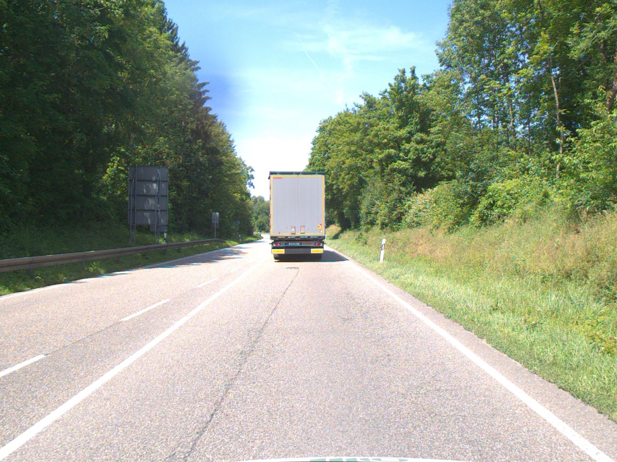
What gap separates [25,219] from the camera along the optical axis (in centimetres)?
2688

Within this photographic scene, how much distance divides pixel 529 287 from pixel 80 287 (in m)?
11.6

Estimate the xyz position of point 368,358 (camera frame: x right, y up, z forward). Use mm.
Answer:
(715, -1451, 7413)

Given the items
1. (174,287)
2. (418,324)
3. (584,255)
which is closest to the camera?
(418,324)

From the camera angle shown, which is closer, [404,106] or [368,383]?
[368,383]

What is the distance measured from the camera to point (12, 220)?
24239 millimetres

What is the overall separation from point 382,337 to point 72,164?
26.4m

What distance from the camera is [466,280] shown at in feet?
57.3

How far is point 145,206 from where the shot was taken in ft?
120

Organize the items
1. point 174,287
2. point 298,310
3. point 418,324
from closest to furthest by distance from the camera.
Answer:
point 418,324 → point 298,310 → point 174,287

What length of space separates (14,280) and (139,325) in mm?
8877

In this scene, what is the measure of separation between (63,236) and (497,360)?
26.4 m

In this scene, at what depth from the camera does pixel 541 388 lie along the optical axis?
601 centimetres

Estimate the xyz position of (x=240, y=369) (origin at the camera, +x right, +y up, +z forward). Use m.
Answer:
(-0.75, -1.45, 6.85)

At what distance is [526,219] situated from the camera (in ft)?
67.8

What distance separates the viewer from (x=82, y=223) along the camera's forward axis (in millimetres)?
34563

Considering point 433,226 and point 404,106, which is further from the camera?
point 404,106

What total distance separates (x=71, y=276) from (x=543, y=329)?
1620 centimetres

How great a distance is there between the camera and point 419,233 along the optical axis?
3677 centimetres

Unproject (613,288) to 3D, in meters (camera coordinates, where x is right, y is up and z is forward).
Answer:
(5.41, -0.98, 10.90)

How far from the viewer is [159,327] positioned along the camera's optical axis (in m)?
9.70

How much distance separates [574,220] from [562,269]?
4.44 metres
